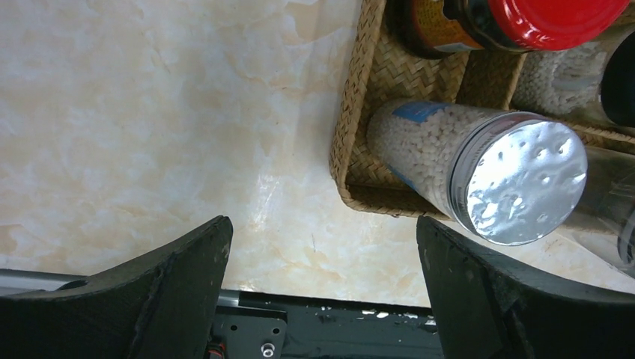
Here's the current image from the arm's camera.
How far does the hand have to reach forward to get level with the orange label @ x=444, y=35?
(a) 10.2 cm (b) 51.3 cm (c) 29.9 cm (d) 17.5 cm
a
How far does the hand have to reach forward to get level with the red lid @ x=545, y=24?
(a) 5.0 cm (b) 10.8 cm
a
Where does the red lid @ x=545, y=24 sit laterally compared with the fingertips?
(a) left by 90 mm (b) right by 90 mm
b
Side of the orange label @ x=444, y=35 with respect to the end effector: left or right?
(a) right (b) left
a
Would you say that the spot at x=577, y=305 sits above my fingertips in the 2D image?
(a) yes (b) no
b
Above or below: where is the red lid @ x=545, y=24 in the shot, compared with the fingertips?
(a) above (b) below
a
